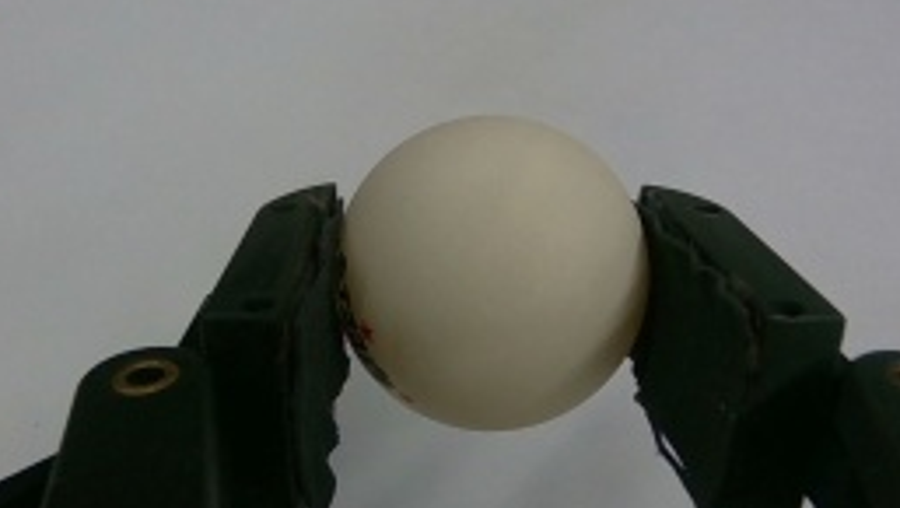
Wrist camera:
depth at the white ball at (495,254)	0.089 m
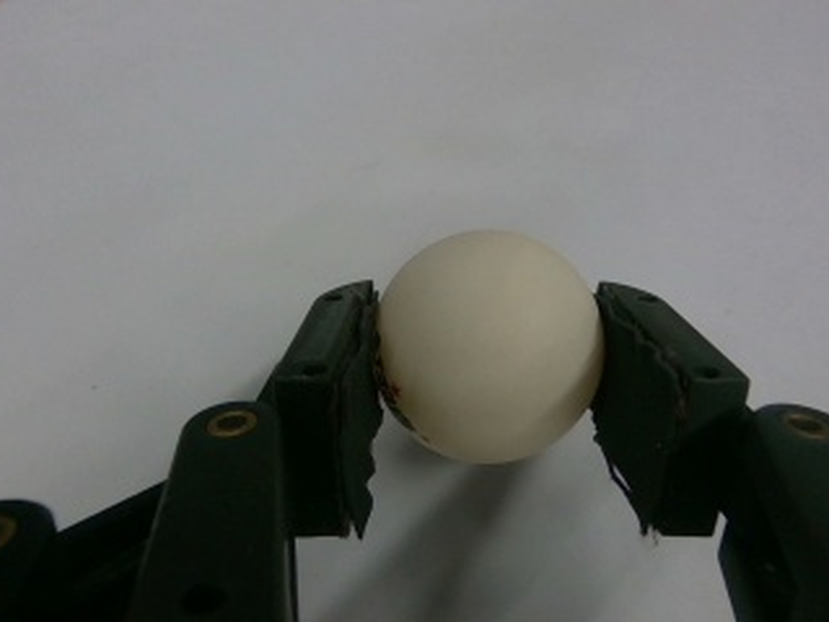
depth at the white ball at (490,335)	0.083 m
